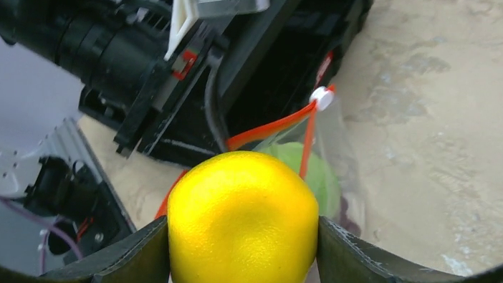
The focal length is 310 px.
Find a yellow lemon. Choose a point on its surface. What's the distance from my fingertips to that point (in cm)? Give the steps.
Where the fingertips would meet: at (245, 211), depth ~ 14.6 cm
Yellow lemon: at (243, 207), depth ~ 11.8 cm
Ahead = object depth - fingertip depth = 11.8 - 14.6 = -2.8 cm
Right of the fingertips ~ 0.0 cm
Down from the fingertips ~ -0.8 cm
Distance = sqrt(ahead**2 + right**2 + down**2) = sqrt((-2.8)**2 + 0.0**2 + (-0.8)**2) = 2.9 cm
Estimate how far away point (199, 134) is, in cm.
24.3
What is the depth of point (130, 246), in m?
0.092
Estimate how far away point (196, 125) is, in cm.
23.8
